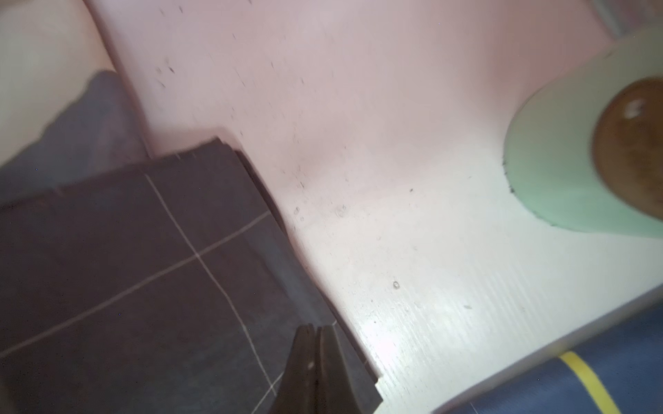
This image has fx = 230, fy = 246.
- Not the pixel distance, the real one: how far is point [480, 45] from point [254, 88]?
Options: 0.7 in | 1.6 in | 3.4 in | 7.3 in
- 7.3 in
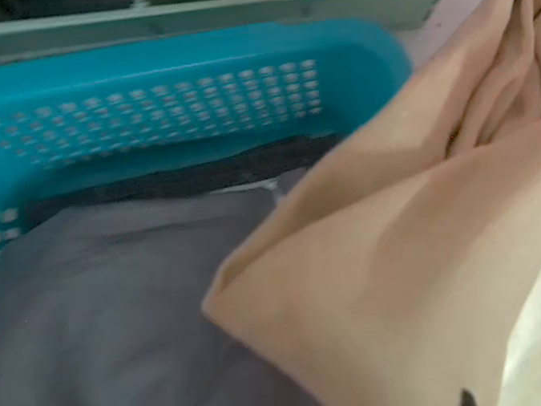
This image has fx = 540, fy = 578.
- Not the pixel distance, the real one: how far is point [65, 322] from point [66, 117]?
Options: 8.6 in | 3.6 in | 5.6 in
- 3.6 in
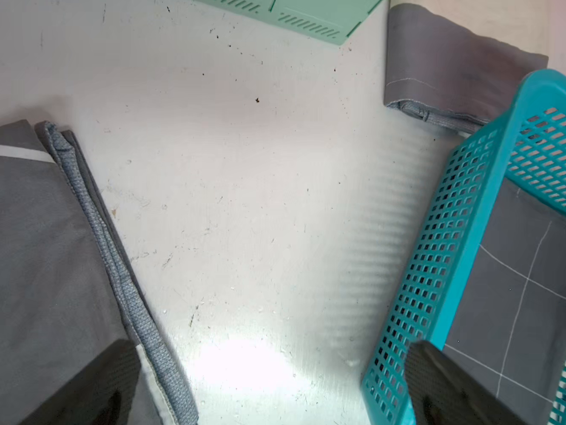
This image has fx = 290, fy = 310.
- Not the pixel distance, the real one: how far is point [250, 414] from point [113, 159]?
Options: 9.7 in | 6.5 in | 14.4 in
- 9.7 in
